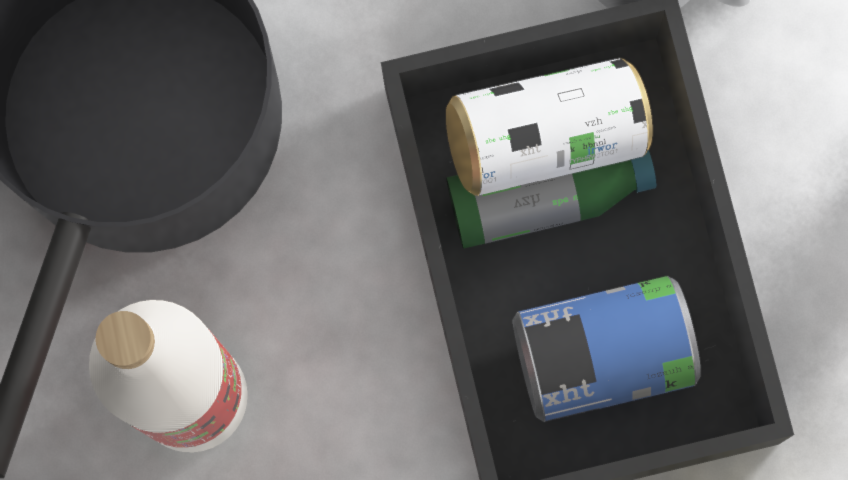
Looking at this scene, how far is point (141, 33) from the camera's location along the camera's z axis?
5.119 ft

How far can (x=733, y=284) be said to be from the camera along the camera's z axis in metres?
1.468

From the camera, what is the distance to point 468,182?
145.1 cm

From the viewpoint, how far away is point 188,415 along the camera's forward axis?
1331 millimetres

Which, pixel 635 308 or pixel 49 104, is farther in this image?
pixel 49 104

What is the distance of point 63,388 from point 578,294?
1.161 feet

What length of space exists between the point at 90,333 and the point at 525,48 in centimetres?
35.2

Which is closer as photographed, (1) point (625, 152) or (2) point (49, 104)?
(1) point (625, 152)

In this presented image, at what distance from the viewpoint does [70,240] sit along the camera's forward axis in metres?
1.421

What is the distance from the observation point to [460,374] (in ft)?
4.734

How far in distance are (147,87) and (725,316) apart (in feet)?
1.396

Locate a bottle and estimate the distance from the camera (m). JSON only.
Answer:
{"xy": [167, 376], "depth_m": 1.292}

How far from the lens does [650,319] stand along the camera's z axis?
1.445m

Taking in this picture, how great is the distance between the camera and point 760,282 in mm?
1525

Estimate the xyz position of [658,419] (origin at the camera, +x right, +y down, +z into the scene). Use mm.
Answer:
(157, 120, 1507)

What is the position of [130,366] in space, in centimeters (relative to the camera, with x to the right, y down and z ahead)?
(-16.0, 6.9, 122.8)

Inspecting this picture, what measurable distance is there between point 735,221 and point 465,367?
0.199m
